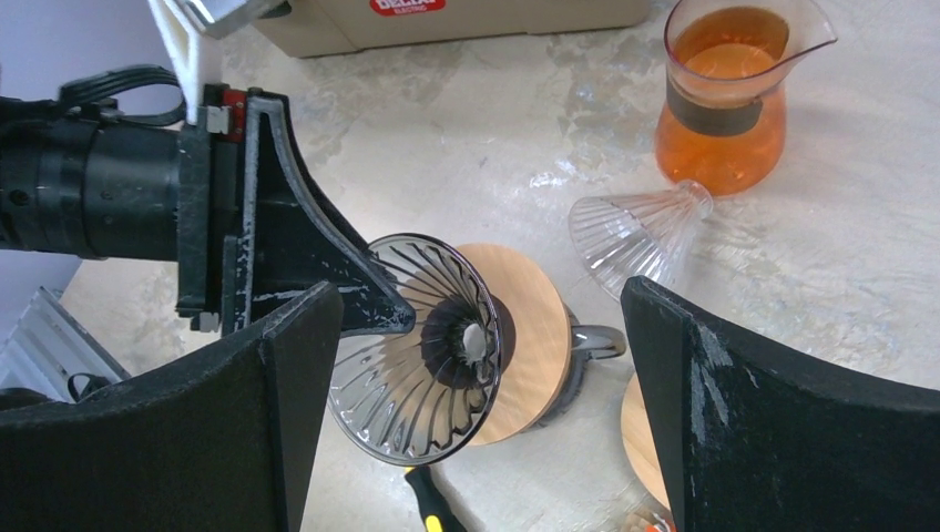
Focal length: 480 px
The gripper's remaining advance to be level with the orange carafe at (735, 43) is 217 mm.
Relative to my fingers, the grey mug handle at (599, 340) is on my right.
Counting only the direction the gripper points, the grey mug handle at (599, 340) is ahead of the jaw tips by 85 mm.
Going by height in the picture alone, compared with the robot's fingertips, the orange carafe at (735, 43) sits higher.
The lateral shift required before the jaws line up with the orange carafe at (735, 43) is 158 mm to the right.
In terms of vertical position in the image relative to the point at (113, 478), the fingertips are further up.
